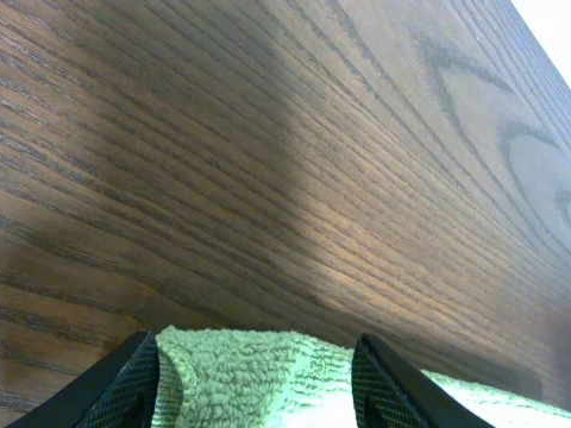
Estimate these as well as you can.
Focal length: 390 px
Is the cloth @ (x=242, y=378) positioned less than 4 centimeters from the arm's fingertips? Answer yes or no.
Yes.

